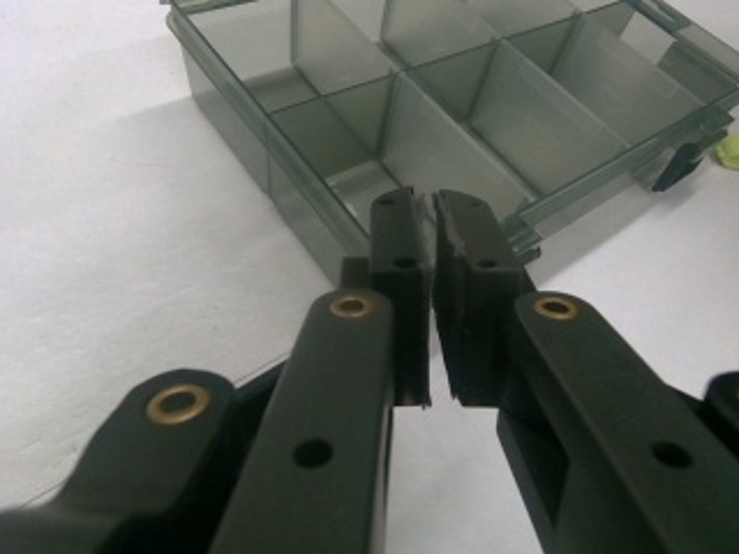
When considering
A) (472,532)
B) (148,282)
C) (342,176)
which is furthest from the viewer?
(342,176)

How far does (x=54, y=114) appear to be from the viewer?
0.609 ft

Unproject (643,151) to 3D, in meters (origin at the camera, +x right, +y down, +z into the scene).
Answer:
(0.093, -0.043, 0.165)

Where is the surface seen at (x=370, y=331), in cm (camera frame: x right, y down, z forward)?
(0.0, 0.7, 6.8)

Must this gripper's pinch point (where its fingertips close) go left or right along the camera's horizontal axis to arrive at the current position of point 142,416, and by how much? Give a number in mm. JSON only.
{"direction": "left", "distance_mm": 36}

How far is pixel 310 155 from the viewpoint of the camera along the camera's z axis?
0.554 feet

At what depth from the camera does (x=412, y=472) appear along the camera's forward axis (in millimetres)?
137

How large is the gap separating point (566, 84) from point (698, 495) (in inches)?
8.35

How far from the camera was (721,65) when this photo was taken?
208 millimetres

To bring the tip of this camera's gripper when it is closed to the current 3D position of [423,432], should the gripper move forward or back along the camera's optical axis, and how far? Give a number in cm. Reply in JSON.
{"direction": "forward", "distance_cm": 3.6}

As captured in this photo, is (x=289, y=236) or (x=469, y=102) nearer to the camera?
(x=289, y=236)

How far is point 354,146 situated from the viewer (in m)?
0.18

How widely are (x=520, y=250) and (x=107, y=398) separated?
0.393 feet

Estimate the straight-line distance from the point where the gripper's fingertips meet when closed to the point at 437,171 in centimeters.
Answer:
6.8

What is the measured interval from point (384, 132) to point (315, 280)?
0.06 metres

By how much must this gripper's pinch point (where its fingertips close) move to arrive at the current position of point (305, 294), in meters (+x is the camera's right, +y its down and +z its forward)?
(-0.030, 0.010, 0.054)

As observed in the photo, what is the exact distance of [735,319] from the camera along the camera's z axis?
18.2cm

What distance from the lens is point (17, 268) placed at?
15.2 cm

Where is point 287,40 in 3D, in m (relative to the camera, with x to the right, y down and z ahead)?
(-0.033, -0.096, 0.205)

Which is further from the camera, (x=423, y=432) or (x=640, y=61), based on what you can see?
(x=640, y=61)

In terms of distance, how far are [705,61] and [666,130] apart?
75mm

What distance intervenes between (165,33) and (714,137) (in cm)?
23.0

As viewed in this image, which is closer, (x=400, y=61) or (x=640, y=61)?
(x=640, y=61)

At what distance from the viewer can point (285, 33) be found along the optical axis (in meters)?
0.20

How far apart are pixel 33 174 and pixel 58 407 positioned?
84 mm

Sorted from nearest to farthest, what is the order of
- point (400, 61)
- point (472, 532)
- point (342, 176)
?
point (472, 532), point (342, 176), point (400, 61)

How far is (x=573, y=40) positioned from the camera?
207 millimetres
